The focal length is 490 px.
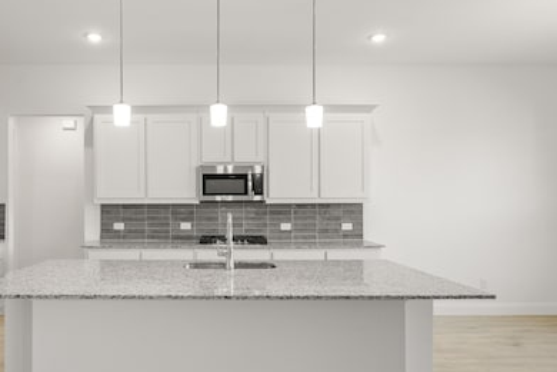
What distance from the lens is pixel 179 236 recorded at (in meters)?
5.44

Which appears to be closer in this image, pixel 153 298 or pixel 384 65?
pixel 153 298

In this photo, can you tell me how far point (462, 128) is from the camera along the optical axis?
601 cm

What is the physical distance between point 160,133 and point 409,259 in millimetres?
3161

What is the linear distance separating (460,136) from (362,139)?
4.51 feet

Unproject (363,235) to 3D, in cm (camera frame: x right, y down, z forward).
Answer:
(94, 56, 571)

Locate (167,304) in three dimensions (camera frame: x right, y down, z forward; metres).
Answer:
(-0.58, 0.61, 2.47)

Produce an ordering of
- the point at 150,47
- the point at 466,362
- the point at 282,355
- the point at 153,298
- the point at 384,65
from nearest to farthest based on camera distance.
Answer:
the point at 153,298 < the point at 282,355 < the point at 466,362 < the point at 150,47 < the point at 384,65

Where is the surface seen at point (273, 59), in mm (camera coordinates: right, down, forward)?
(-75, -1377, 5455)

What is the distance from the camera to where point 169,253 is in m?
4.82

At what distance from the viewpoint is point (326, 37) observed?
4837 mm

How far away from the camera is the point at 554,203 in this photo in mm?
6122

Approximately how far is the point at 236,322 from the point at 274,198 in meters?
2.80

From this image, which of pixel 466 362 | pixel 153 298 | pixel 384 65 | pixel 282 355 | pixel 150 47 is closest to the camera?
pixel 153 298

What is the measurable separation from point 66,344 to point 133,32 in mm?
3029

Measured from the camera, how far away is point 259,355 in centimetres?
251

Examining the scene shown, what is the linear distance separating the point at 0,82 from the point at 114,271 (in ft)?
12.4

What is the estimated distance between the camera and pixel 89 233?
526cm

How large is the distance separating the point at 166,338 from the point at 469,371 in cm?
256

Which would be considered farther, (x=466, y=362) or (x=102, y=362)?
(x=466, y=362)

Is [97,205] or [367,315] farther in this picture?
[97,205]

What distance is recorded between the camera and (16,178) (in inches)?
235

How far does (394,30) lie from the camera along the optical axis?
4.74 meters
